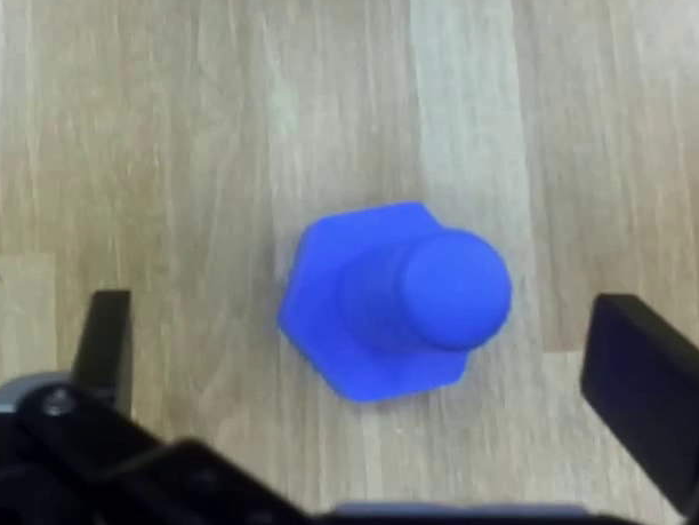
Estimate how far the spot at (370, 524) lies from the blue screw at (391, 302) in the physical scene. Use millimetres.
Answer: approx. 70 mm
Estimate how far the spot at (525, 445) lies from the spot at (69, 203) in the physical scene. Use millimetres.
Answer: approx. 131 mm
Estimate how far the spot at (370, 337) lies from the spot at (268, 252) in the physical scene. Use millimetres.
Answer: approx. 42 mm
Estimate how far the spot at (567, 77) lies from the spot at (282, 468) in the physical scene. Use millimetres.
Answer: approx. 128 mm
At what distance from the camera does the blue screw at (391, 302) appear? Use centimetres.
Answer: approx. 16.3 cm
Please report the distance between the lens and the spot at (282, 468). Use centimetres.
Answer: approx. 21.2 cm
